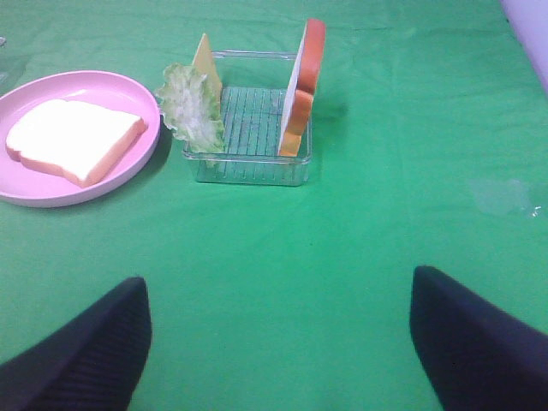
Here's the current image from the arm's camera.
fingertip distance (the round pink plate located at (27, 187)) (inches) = 17
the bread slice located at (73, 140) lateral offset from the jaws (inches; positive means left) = +8
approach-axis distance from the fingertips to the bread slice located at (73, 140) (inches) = 14
